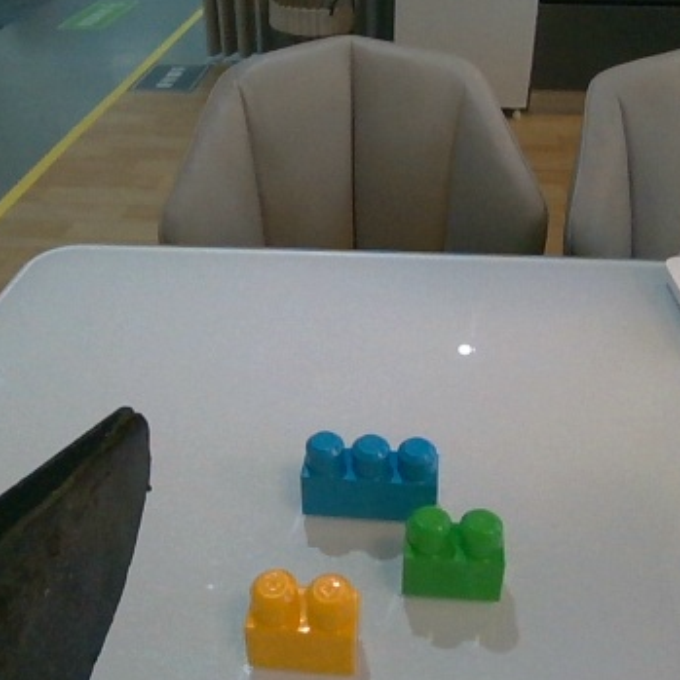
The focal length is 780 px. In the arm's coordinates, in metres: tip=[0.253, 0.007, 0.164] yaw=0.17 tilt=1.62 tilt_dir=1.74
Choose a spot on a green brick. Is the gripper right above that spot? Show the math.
Green brick: at (453, 552)
Going straight down, the gripper lands: below the image
Offset right in the image ≈ 0.036 m
Offset up in the image ≈ 0.263 m
Image right, in the arm's axes = (cos(yaw), sin(yaw)) = (cos(0.17), sin(0.17)) = (0.986, 0.169)
Image up, in the arm's axes = (-sin(yaw), cos(yaw)) = (-0.169, 0.986)
Move = offset right × image right + offset up × image up = 0.036 × (0.986, 0.169) + 0.263 × (-0.169, 0.986) = (-0.009, 0.265) m
Target = tip + move = (0.253, 0.007) + (-0.009, 0.265) = (0.244, 0.272) m
Distance to move = √((-0.009)² + 0.265²) = 0.265 m
Lined up (within 0.02 m)? 0.265 ≥ 0.02, so no
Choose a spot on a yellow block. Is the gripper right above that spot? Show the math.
Yellow block: at (301, 620)
Going straight down, the gripper lands: below the image
Offset right in the image ≈ -0.051 m
Offset up in the image ≈ 0.214 m
Image right, in the arm's axes = (cos(yaw), sin(yaw)) = (cos(0.17), sin(0.17)) = (0.986, 0.169)
Image up, in the arm's axes = (-sin(yaw), cos(yaw)) = (-0.169, 0.986)
Move = offset right × image right + offset up × image up = -0.051 × (0.986, 0.169) + 0.214 × (-0.169, 0.986) = (-0.086, 0.202) m
Target = tip + move = (0.253, 0.007) + (-0.086, 0.202) = (0.167, 0.209) m
Distance to move = √((-0.086)² + 0.202²) = 0.220 m
Lined up (within 0.02 m)? 0.220 ≥ 0.02, so no
